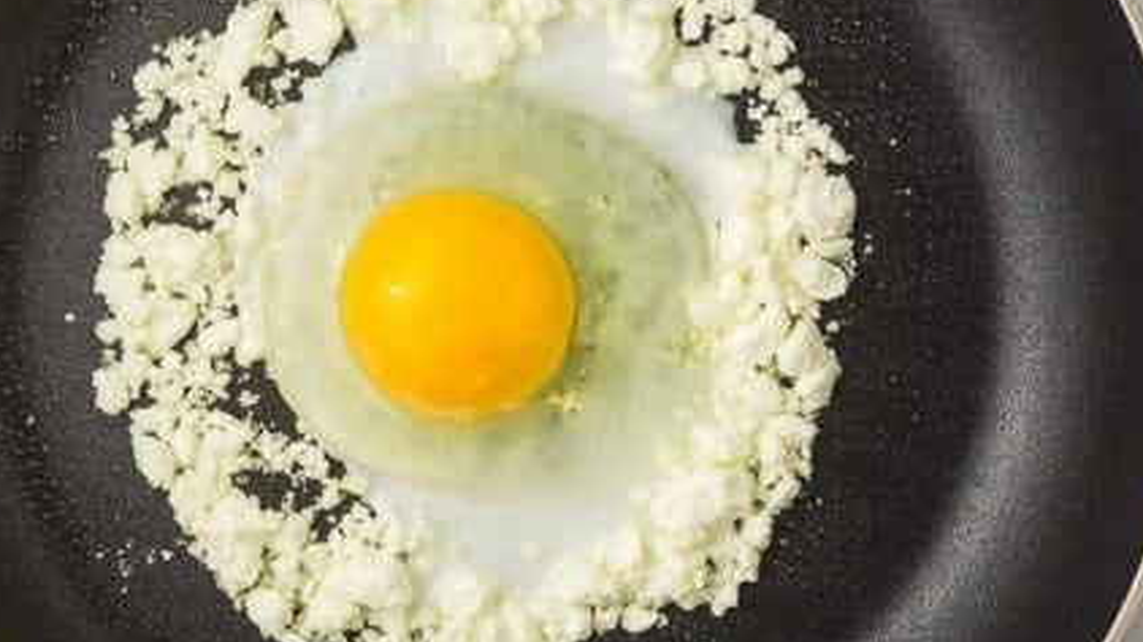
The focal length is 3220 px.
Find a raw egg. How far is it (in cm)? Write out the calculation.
Location: (483, 293)
Edge pixels: (291, 117), (667, 448)
Apparent span = √((667 - 291)² + (448 - 117)²) = 501 px
Physical span ≈ 9.5 cm
Distance from the camera = focal length × physical span / apparent span = 3220 × 9.5 / 501 = 61.1 cm
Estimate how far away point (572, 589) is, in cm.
60.2
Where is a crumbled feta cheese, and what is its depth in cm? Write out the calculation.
Location: (312, 497)
Edge pixels: (171, 513), (794, 52)
Apparent span = √((794 - 171)² + (513 - 52)²) = 775 px
Physical span ≈ 14.5 cm
Distance from the camera = focal length × physical span / apparent span = 3220 × 14.5 / 775 = 60.2 cm
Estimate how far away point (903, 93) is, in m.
0.614
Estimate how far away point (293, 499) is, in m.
0.606
